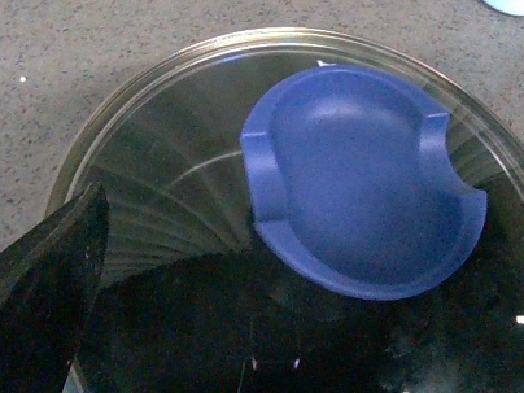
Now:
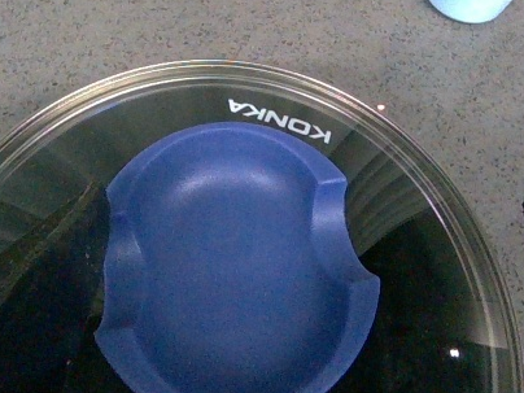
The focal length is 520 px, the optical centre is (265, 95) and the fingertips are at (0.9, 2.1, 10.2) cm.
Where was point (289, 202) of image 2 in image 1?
[398, 132]
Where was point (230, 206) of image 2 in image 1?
[347, 134]
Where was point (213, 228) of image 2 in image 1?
[335, 150]
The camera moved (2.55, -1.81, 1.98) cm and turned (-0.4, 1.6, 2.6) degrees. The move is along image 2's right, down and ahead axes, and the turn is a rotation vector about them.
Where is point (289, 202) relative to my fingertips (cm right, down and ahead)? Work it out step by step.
Same point in image 1: (398, 132)
Lens distortion: small
With the camera's turn undone = (398, 132) rotated by (0.4, -1.6, -2.6) degrees = (384, 122)
Parallax in x = 384 - 289 = 95 px
Pixels from centre = 384 - 265 = 119 px
Depth = (focal length · move right - pixels from centre · move ahead) / parallax = (520 · 2.55 - 119 · 1.98) / 95 = (1326 - 235.62) / 95 = 1090.38 / 95 = 11.5 cm
Right of the camera = (x - centre x) · depth / focal length = (289 - 265) · 11.5 / 520 = 0.5 cm
Down from the camera = (y - centre y) · depth / focal length = (202 - 95) · 11.5 / 520 = 2.4 cm
Offset = (right, down, depth) - fingertips = (0.5, 2.4, 11.5) - (0.9, 2.1, 10.2) = (-0.4, 0.3, 1.3) cm
If I closed now, would that point be between the fingertips? maybe
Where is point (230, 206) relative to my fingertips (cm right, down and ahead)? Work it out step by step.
Same point in image 1: (347, 134)
Lens distortion: small
With the camera's turn undone = (347, 134) rotated by (0.4, -1.6, -2.6) degrees = (334, 127)
Parallax in x = 334 - 230 = 104 px
Pixels from centre = 334 - 265 = 69 px
Depth = (focal length · move right - pixels from centre · move ahead) / parallax = (520 · 2.55 - 69 · 1.98) / 104 = (1326 - 136.62) / 104 = 1189.38 / 104 = 11.4 cm
Right of the camera = (x - centre x) · depth / focal length = (230 - 265) · 11.4 / 520 = -0.8 cm
Down from the camera = (y - centre y) · depth / focal length = (206 - 95) · 11.4 / 520 = 2.4 cm
Offset = (right, down, depth) - fingertips = (-0.8, 2.4, 11.4) - (0.9, 2.1, 10.2) = (-1.7, 0.3, 1.2) cm
If I closed now, would that point be between the fingertips? maybe
